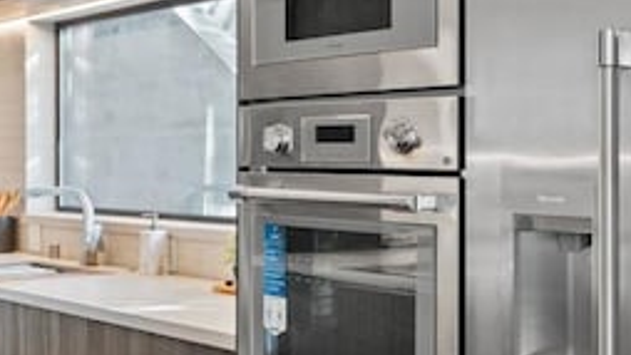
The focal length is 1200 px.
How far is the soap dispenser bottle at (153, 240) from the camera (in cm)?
419.5
